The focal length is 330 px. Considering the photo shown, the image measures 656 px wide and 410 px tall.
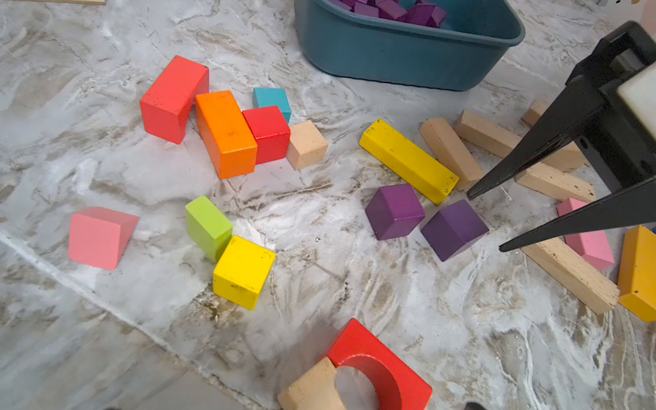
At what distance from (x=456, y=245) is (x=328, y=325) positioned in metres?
0.114

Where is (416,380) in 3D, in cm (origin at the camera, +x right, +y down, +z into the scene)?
(4.9, 9.3, 18.5)

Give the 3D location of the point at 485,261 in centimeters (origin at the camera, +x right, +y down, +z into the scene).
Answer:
(12.9, 4.5, 28.8)

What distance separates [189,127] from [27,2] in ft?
0.656

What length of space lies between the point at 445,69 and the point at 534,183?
0.143 meters

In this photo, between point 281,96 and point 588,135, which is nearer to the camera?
point 588,135

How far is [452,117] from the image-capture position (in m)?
0.389

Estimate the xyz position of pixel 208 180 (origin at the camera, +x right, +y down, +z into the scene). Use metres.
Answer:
(-0.092, -0.017, 0.248)

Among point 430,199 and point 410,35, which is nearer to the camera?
point 430,199

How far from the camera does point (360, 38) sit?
0.331m

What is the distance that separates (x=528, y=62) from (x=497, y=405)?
1.500 feet

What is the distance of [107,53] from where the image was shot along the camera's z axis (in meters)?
0.289

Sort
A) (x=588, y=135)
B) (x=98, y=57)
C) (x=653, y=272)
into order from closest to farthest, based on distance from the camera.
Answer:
(x=588, y=135)
(x=98, y=57)
(x=653, y=272)

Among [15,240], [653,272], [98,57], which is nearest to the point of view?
[15,240]

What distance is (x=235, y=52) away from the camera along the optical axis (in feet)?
1.122

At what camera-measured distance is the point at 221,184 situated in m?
0.250

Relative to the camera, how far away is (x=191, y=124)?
27.3 cm

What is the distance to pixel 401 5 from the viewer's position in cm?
46.5

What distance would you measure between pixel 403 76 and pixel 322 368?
30.8cm

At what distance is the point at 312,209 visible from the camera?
26.3 centimetres

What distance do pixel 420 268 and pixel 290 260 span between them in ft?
0.338

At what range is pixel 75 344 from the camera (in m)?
0.164

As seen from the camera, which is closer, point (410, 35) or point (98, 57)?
point (98, 57)
